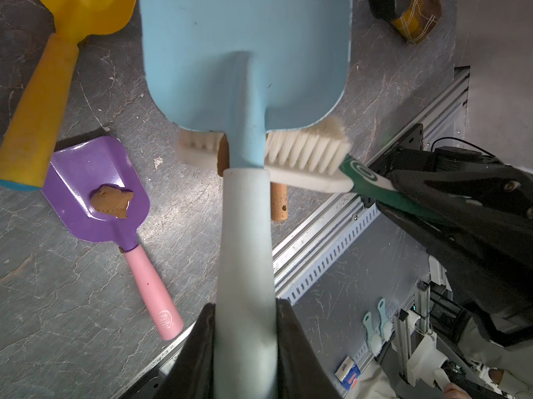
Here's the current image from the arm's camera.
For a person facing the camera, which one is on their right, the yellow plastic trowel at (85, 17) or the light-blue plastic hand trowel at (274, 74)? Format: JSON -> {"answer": "the yellow plastic trowel"}
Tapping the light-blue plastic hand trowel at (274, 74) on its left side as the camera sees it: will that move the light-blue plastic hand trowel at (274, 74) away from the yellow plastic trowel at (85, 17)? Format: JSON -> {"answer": "yes"}
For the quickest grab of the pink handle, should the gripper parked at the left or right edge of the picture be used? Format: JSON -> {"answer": "left"}
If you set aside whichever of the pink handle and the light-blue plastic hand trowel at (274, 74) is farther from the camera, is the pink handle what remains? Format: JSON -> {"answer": "no"}
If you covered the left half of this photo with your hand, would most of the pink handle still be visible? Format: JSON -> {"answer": "no"}
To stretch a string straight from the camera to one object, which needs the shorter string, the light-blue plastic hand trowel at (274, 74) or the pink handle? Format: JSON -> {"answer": "the light-blue plastic hand trowel"}
